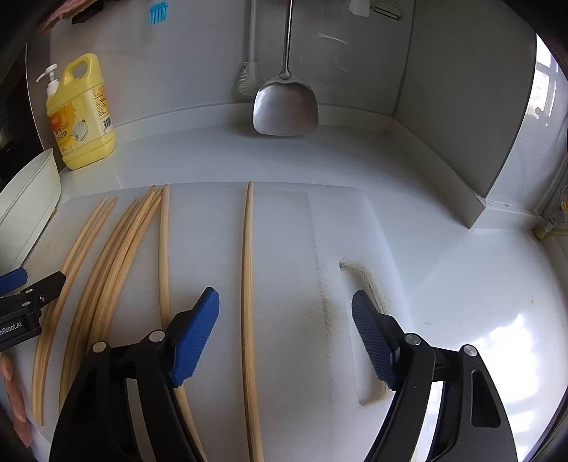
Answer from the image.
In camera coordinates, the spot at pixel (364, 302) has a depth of 9.6 cm.
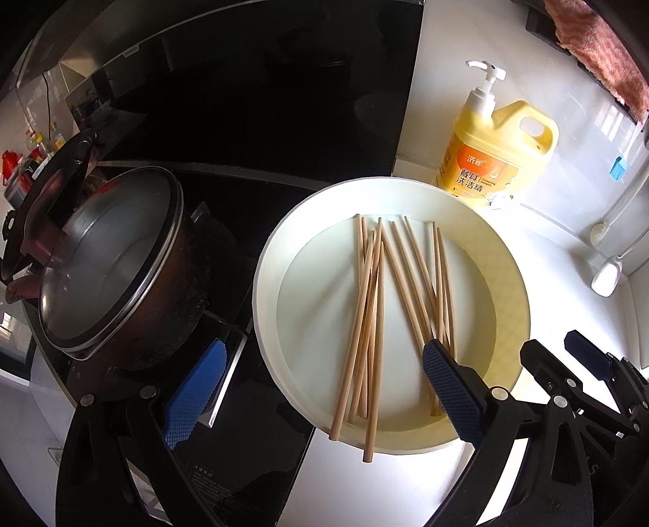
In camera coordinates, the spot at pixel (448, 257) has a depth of 29.0 cm.
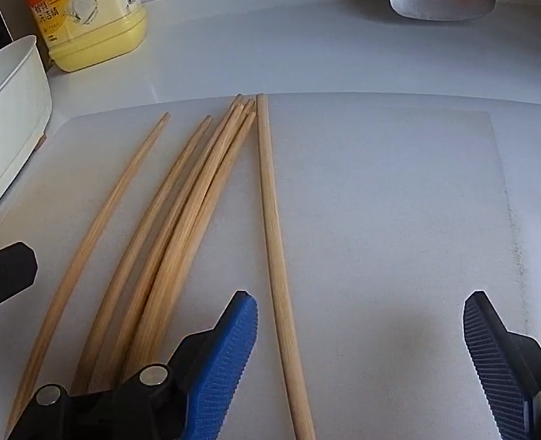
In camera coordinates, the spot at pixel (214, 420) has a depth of 8.4 cm.
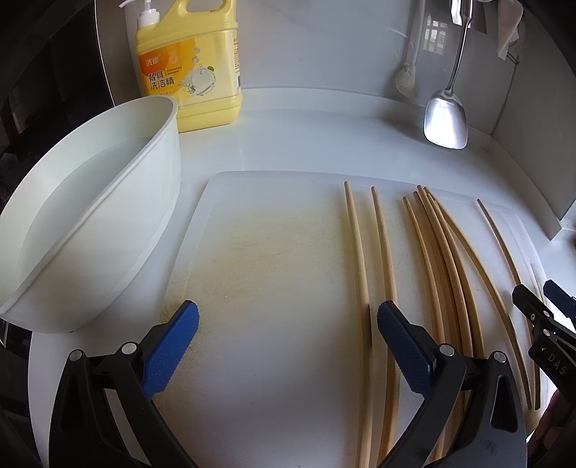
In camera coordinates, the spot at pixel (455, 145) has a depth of 25.9 cm.
